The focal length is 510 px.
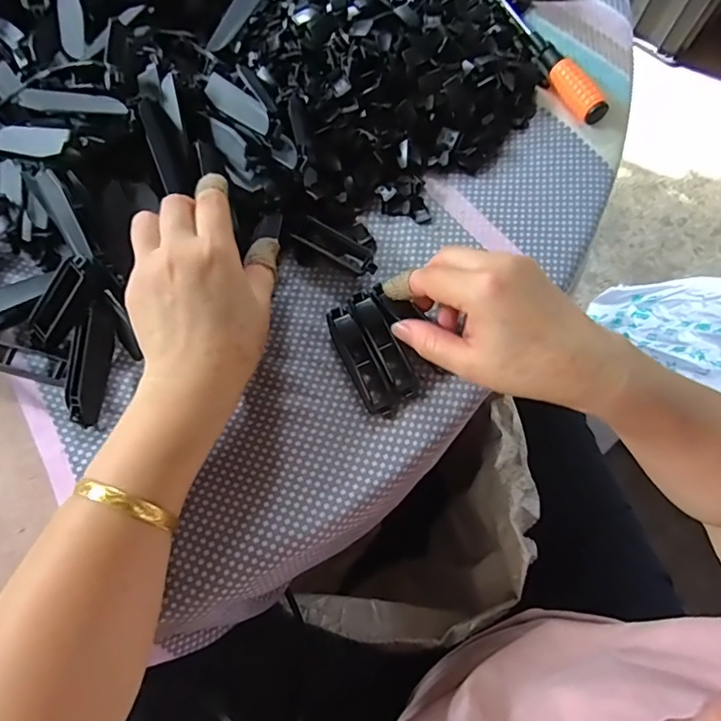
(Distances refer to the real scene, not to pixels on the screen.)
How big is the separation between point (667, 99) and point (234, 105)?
5.928 ft

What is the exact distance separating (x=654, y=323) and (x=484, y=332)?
93.7 centimetres

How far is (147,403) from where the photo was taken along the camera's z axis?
26.1 centimetres

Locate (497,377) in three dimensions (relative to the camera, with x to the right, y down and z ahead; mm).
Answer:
(73, 9, 268)

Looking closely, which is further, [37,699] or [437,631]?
[437,631]

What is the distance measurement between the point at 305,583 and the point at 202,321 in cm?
44.9

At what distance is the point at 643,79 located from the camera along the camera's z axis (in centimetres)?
164.3

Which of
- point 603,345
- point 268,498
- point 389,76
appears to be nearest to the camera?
point 603,345

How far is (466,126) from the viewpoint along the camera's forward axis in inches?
14.77

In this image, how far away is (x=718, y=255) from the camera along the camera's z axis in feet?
4.31

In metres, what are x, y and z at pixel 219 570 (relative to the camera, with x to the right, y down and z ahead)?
(-0.079, 0.117, 0.282)

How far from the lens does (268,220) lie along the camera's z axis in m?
0.34

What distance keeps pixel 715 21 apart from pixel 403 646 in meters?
2.04

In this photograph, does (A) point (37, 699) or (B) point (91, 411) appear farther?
(B) point (91, 411)

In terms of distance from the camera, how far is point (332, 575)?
61.9cm

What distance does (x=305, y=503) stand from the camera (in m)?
0.29

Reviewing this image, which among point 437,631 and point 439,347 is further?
point 437,631

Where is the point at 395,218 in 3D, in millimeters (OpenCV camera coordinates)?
(25, -102, 364)

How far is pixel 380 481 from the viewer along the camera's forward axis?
0.30 metres

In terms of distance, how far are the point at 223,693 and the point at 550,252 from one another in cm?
44.9

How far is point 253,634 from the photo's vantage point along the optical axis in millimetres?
470

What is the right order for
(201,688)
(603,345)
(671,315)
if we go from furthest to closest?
1. (671,315)
2. (201,688)
3. (603,345)

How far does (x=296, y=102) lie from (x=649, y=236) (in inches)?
50.47
